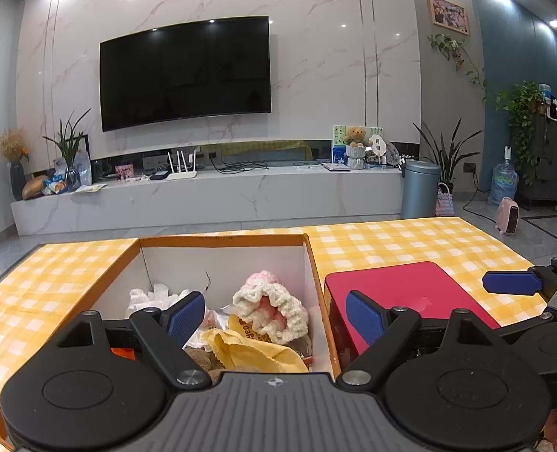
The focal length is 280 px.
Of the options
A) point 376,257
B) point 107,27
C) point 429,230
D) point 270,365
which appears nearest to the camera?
point 270,365

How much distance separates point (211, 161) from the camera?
183.9 cm

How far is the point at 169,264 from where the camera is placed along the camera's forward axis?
0.325 meters

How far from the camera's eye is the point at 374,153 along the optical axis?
5.880 ft

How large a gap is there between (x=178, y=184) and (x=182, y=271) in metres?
1.432

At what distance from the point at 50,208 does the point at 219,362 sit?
2147mm

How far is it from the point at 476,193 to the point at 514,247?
3.302 feet

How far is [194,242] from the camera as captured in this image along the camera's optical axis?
0.317m

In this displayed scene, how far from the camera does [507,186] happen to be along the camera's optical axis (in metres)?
1.842

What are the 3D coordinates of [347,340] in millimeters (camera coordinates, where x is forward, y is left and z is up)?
(162, -43, -71)

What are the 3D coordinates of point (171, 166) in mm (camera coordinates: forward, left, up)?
(1776, 723, 404)

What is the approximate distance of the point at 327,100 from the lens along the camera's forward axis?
174.9 centimetres

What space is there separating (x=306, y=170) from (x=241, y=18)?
1093mm

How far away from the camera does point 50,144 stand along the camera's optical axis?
5.326 feet

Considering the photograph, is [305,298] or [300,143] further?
[300,143]

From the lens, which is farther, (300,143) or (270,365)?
(300,143)

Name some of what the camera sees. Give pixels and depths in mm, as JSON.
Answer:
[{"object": "yellow cloth", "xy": [251, 349], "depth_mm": 213}, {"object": "grey bin", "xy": [418, 187], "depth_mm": 1562}, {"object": "wall TV", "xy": [184, 72], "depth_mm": 1514}, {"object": "pink heater", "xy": [507, 213], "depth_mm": 1388}, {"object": "marble TV bench", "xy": [206, 195], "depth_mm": 1677}, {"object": "open orange cardboard box", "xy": [220, 240], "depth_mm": 316}]

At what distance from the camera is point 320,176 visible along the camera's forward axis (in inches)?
66.67
